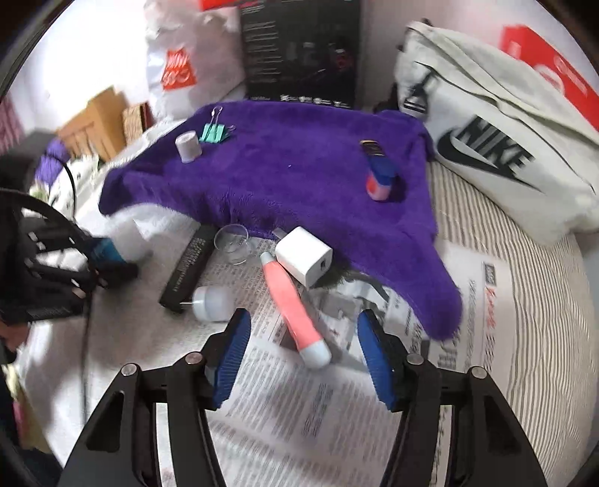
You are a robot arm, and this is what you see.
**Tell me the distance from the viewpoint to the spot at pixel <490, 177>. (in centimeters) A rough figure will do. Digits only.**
19

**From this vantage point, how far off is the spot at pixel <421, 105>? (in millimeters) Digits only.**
209

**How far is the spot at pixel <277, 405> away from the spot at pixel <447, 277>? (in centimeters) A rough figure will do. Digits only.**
13

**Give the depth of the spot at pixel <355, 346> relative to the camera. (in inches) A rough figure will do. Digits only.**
5

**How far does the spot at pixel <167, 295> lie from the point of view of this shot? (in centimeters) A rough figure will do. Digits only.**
14

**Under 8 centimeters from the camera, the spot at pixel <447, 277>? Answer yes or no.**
No.

